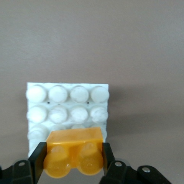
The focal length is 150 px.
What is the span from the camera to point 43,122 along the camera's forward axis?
0.730ft

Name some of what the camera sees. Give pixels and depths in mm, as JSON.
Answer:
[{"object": "yellow block", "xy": [74, 153], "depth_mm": 150}]

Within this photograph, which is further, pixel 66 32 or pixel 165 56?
pixel 165 56

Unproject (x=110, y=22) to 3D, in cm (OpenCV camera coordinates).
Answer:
(2.8, -10.9, 23.4)

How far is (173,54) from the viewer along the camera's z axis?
26.0 cm

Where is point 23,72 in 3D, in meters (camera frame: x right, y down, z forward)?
(-0.106, -0.030, 0.225)

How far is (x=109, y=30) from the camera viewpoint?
0.236m

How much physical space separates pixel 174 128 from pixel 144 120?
0.205 ft

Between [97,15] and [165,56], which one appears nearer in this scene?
[97,15]

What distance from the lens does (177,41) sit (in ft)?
0.844

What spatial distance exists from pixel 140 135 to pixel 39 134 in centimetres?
17.8

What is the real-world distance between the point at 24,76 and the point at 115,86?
14.8cm

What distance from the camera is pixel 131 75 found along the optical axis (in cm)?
25.4

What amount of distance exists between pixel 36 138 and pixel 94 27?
0.190m

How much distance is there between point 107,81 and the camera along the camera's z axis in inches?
9.81

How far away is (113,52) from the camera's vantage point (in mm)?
243

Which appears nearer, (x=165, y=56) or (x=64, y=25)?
(x=64, y=25)

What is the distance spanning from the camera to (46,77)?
23.2 centimetres
